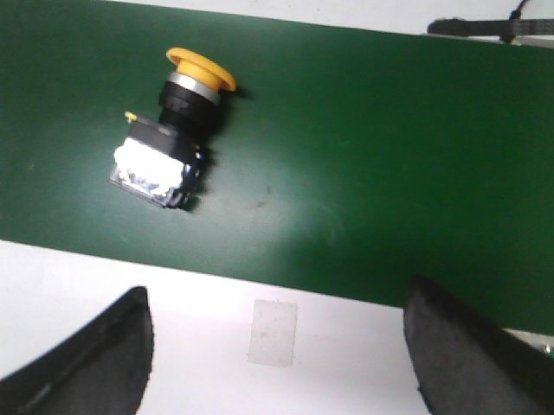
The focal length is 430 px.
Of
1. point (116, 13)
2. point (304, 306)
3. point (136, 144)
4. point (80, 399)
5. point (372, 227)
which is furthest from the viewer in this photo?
point (304, 306)

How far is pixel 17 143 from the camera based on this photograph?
25.0cm

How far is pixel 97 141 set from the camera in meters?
0.246

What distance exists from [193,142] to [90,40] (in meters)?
0.099

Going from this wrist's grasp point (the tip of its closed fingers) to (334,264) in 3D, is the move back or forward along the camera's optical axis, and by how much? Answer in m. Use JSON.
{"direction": "forward", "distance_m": 0.113}

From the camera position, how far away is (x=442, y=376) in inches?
3.68

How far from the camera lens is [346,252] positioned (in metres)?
0.229

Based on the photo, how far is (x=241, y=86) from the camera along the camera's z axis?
0.243 m

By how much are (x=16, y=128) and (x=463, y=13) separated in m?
0.300

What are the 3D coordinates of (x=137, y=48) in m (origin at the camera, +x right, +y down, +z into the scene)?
(-0.080, -0.087, 0.250)

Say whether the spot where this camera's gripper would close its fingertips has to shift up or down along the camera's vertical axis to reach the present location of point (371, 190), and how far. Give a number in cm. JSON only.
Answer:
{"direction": "up", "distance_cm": 3.6}

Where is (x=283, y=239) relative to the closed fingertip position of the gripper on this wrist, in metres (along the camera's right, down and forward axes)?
(0.002, -0.009, 0.116)

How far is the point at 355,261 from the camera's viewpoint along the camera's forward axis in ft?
0.750

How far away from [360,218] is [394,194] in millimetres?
22

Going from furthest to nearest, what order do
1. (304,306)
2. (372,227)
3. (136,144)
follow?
(304,306) → (372,227) → (136,144)

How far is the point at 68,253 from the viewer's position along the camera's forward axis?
31.3cm

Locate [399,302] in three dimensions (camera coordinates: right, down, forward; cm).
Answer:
(6.6, 5.5, 22.5)

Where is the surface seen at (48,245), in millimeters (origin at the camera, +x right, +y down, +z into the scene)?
(-128, 27, 243)

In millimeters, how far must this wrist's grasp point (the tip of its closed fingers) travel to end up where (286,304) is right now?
187

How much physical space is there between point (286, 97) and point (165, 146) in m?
0.076

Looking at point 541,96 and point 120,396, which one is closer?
point 120,396

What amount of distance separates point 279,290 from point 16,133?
191mm

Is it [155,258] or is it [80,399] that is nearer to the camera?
[80,399]

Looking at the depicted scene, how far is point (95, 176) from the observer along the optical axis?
9.61 inches

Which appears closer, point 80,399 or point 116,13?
point 80,399

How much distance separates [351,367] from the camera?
0.954 ft

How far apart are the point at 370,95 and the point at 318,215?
7.3 centimetres
